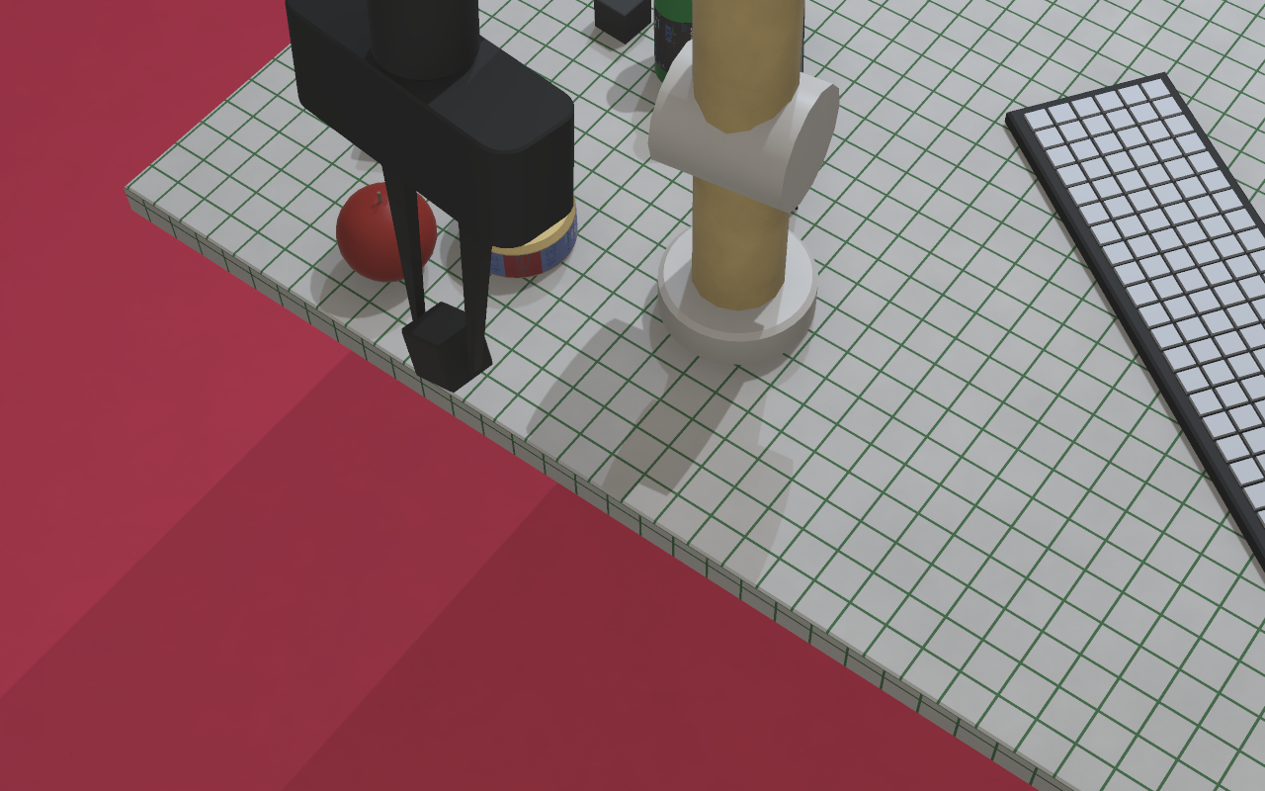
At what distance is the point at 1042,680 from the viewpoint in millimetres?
1167

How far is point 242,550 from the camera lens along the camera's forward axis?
7.375 ft

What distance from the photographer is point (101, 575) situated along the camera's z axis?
223.2 centimetres

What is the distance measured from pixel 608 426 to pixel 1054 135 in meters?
0.406

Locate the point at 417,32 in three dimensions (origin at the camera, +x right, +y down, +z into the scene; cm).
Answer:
(-8.2, -13.8, 71.9)

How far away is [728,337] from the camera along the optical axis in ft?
4.191

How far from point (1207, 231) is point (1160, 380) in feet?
0.437

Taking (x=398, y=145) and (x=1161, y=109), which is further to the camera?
(x=1161, y=109)

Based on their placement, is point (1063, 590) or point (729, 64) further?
point (1063, 590)

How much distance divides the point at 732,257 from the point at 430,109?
530 millimetres

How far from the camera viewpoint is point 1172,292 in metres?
1.311

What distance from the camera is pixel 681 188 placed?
1.395m

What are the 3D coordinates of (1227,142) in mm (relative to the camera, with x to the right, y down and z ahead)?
(443, -188, 1409)

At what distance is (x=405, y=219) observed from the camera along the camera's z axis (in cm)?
84.0

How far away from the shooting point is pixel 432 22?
71.6 centimetres

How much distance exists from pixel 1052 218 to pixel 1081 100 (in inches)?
4.13

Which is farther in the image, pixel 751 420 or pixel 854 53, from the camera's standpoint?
pixel 854 53
